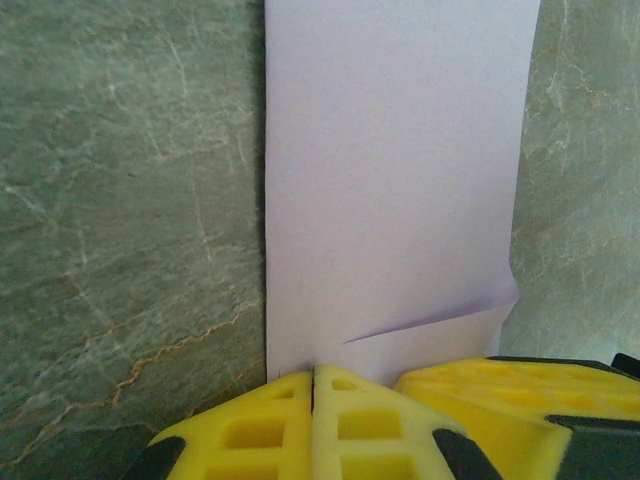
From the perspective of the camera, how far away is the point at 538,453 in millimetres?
75

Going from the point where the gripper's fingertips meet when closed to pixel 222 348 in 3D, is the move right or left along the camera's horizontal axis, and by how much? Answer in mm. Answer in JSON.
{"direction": "left", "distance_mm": 20}

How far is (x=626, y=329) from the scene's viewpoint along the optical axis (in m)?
0.242

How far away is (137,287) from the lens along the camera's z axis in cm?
6.6

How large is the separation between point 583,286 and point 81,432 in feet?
0.681

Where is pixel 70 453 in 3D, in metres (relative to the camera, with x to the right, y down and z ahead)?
(-0.040, 0.035, 0.064)

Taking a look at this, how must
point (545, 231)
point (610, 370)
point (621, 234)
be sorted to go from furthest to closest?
1. point (621, 234)
2. point (545, 231)
3. point (610, 370)

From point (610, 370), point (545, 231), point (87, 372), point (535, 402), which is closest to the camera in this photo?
point (87, 372)

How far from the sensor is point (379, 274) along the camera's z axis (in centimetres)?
10.0

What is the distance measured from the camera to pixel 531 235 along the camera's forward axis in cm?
14.6

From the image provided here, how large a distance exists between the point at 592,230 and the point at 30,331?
21.2 centimetres

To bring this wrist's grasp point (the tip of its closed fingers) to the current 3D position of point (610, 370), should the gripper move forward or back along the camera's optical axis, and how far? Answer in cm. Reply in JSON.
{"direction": "forward", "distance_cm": 2.1}

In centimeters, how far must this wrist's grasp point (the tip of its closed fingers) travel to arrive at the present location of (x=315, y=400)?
2.2

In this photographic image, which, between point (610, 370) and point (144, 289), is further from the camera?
point (610, 370)

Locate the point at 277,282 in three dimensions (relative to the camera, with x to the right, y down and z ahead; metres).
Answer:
(-0.008, 0.009, 0.083)

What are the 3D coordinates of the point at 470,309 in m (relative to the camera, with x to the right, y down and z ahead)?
(0.051, 0.022, 0.129)

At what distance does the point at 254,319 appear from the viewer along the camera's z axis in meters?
0.081

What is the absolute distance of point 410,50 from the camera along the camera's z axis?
9.3cm

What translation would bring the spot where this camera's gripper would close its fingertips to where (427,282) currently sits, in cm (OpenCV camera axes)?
(3.1, -2.3, 1.9)

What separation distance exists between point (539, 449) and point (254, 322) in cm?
6.1

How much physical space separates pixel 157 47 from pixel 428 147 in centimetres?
6.9

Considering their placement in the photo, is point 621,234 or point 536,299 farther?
point 621,234

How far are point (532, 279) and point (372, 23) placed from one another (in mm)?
117

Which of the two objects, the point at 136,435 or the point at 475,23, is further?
the point at 475,23

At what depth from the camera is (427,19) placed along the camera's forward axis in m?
0.095

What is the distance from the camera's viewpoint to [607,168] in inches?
7.08

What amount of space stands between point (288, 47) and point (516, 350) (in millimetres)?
143
